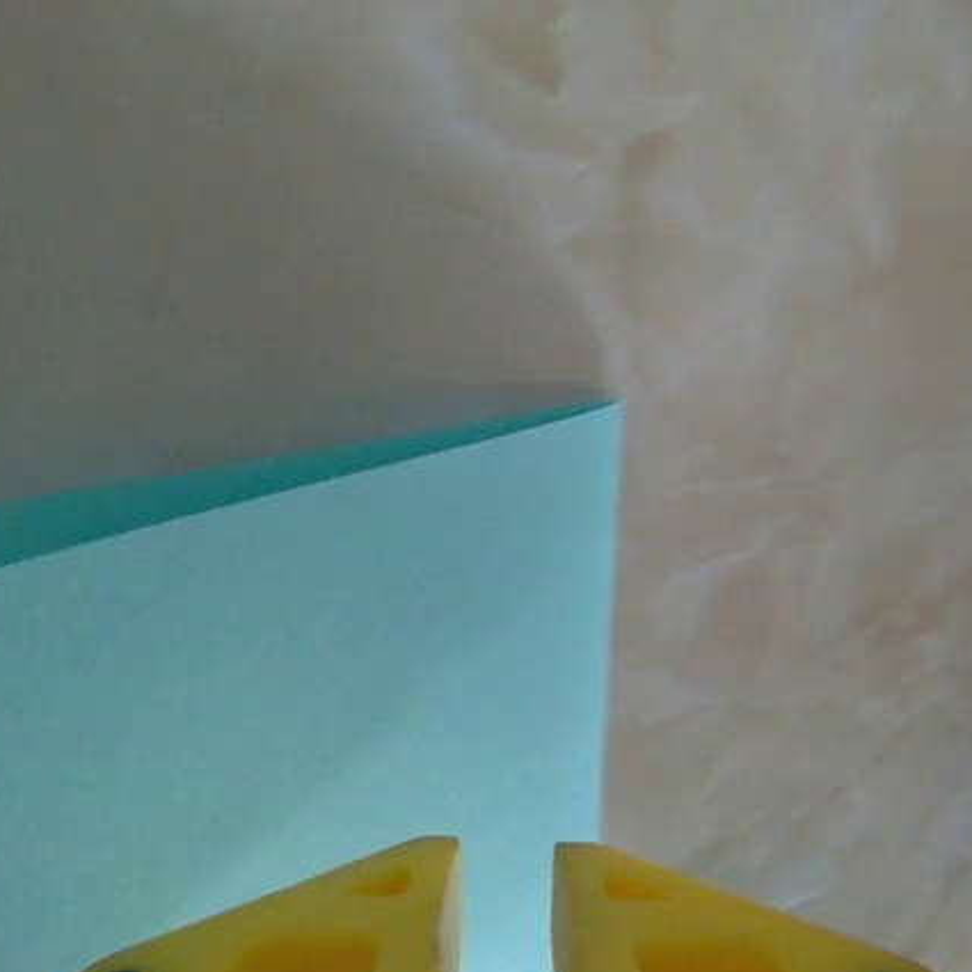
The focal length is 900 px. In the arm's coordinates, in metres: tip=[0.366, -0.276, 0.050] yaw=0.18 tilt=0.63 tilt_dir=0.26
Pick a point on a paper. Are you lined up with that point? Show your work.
Paper: pixel (67, 753)
Where the gripper would land if it went straight down: (374, 748)
Gap right in the picture ~ -0.034 m
Gap up in the picture ~ 0.012 m
Picture right, in the arm's axes = (cos(yaw), sin(yaw)) = (cos(0.18), sin(0.18)) = (0.984, 0.179)
Picture up, in the arm's axes = (-sin(yaw), cos(yaw)) = (-0.179, 0.984)
Move = gap right * picture right + gap up * picture up = -0.034 * (0.984, 0.179) + 0.012 * (-0.179, 0.984) = (-0.036, 0.006) m
Target = tip + move = (0.366, -0.276) + (-0.036, 0.006) = (0.330, -0.270) m
Distance to move = sqrt((-0.036)**2 + 0.006**2) = 0.036 m
Lined up (within 0.02 m)? 0.036 >= 0.02, so no
